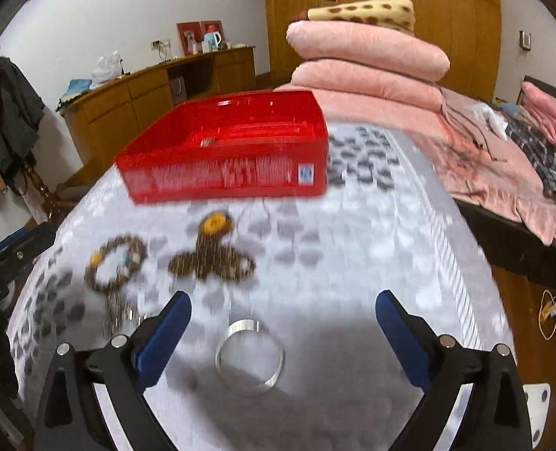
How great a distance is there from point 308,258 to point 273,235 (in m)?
0.040

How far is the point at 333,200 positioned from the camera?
23.9cm

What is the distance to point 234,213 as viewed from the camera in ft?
0.765

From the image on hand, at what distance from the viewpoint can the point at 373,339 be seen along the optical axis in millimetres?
134

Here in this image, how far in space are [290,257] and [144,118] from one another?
1759mm

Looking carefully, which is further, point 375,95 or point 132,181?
point 375,95

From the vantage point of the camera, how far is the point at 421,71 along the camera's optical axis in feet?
1.933

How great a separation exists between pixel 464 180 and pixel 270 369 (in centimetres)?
80.9

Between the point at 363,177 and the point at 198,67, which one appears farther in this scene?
the point at 198,67

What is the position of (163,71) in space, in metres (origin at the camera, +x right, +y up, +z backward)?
(-0.897, 1.203, -1.341)

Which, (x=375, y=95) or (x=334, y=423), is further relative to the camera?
(x=375, y=95)

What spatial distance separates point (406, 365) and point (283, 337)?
0.091 meters

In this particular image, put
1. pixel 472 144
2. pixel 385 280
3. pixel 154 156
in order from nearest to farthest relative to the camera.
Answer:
pixel 385 280
pixel 154 156
pixel 472 144

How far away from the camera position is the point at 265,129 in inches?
15.34

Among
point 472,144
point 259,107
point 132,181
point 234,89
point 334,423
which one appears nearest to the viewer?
point 334,423

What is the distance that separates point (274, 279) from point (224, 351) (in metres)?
0.067

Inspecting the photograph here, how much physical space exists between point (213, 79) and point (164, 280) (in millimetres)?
2344

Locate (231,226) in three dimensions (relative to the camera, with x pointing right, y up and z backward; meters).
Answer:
(-0.045, -0.001, -0.220)

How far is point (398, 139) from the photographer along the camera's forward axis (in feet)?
1.150

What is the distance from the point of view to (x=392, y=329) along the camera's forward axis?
0.276 feet

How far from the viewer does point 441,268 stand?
0.544 feet

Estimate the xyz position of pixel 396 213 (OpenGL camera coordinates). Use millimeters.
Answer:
(123, 13, -218)

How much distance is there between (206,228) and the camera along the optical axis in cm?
21.2
